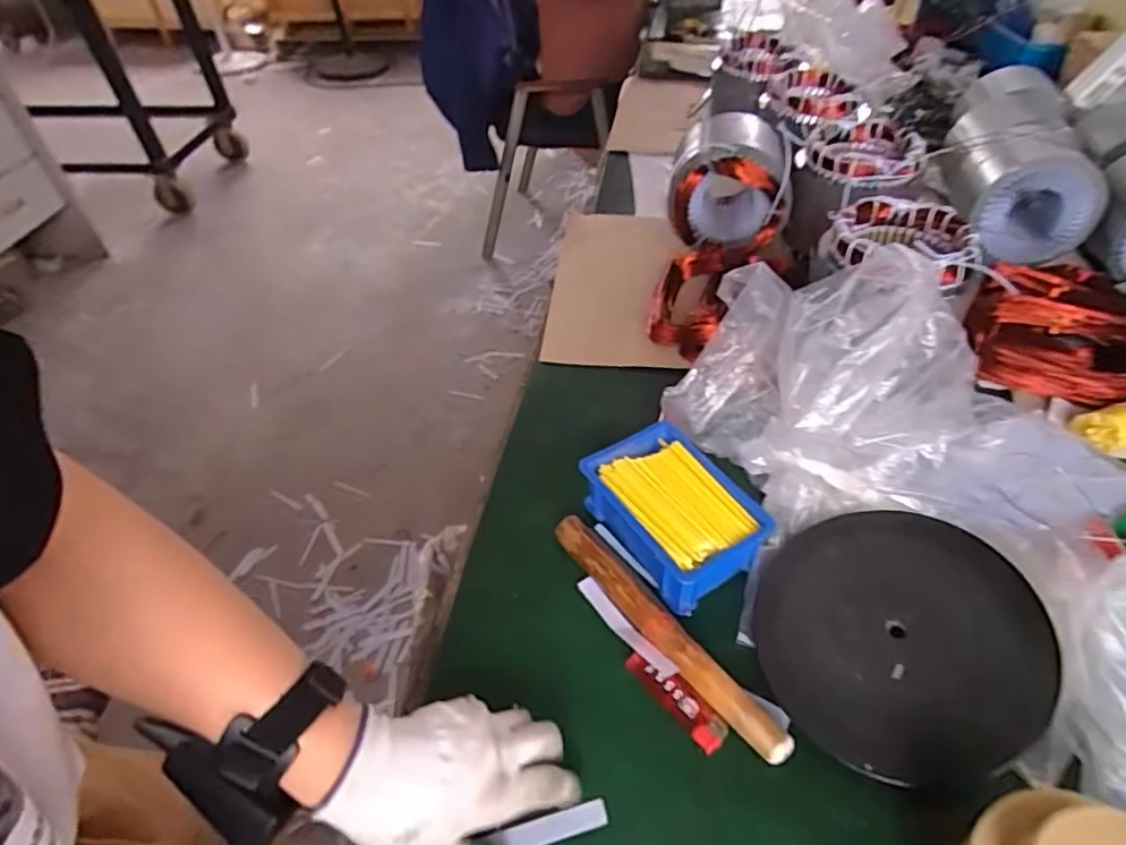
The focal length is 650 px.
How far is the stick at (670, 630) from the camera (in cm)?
48.9
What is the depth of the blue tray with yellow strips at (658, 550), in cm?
54.8
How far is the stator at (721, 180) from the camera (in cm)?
86.7
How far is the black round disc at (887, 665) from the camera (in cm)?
47.4
